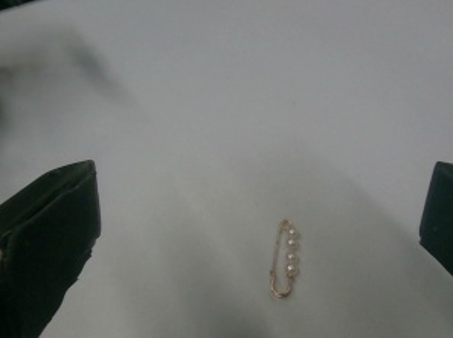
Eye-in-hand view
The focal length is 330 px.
Question: Can u tell how long the pin near <284, 268> is
Measure in cm. Roughly is fine.
Answer: 4 cm

Question: please estimate depth for the pin near <284, 268>
Measure in cm. Roughly is fine.
Answer: 15 cm

